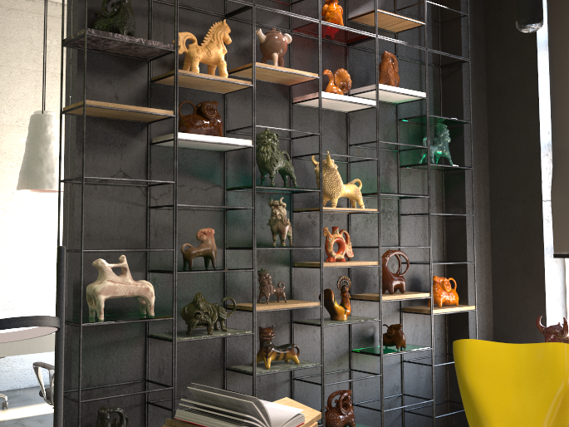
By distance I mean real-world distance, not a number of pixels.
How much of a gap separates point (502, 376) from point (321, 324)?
1032 mm

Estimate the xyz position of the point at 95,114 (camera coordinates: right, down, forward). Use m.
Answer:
(-0.94, -0.49, 3.63)

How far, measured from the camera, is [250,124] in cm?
434

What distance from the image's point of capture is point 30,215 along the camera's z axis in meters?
3.54

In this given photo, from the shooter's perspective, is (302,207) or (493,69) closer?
(302,207)

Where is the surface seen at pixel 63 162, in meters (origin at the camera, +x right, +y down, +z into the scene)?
(-1.10, -0.26, 3.65)

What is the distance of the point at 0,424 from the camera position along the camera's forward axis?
343 cm

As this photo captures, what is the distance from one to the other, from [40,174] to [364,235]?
7.28 ft

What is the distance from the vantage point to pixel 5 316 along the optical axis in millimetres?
3452

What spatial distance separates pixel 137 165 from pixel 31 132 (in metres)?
0.56

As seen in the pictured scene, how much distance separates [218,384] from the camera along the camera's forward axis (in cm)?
413

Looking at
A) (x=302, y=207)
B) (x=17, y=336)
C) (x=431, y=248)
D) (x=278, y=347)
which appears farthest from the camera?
(x=431, y=248)

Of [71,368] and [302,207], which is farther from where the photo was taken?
[302,207]

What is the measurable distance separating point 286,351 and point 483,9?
3.14 metres

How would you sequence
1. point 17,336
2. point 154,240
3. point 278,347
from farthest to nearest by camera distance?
point 278,347 > point 154,240 > point 17,336

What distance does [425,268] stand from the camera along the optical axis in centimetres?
533

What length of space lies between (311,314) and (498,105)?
223 centimetres

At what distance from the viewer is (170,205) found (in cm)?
371

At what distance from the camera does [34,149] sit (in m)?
3.56

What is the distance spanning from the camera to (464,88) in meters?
5.41

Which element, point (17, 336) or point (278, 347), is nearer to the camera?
point (17, 336)

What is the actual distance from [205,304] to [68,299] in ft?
2.24

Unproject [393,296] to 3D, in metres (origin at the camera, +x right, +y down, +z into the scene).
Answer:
(0.69, 0.52, 4.70)
